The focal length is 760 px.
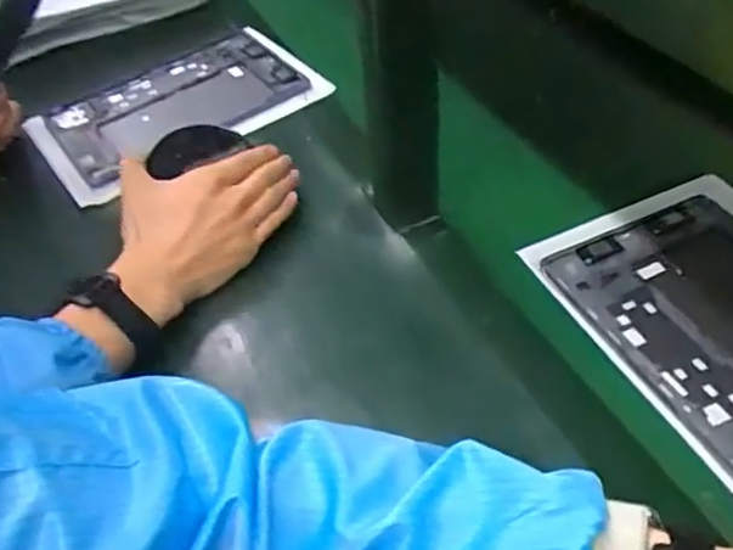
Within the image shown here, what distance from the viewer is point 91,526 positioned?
0.331 metres

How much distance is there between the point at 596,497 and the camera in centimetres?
39.2

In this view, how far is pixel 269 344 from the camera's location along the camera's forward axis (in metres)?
0.599

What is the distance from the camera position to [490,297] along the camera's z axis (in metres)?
0.593

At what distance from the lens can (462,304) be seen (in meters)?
0.596

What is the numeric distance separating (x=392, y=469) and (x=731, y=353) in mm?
276

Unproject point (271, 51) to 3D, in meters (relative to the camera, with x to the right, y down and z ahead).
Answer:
(-0.110, -0.259, 0.884)

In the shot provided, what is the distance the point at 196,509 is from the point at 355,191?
0.378 metres

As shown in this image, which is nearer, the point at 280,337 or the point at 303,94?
the point at 280,337

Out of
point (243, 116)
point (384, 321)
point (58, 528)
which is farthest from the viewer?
point (243, 116)

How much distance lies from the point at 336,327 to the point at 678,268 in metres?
0.278

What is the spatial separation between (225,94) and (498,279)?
16.42 inches

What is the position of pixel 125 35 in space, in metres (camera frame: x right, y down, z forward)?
(-0.315, -0.313, 0.999)

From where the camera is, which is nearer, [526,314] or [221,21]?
[526,314]

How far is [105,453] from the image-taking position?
1.214ft

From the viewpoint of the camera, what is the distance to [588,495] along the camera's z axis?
1.277 feet

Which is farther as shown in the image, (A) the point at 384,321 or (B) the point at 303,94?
(B) the point at 303,94

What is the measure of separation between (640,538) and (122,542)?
0.821 feet

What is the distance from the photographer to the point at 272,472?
1.346 ft

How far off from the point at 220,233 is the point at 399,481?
27.3cm

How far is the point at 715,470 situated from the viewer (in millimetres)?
469

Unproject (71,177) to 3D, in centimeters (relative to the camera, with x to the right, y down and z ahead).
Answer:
(-29.2, -9.7, 75.3)

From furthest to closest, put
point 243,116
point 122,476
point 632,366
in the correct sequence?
point 243,116, point 632,366, point 122,476
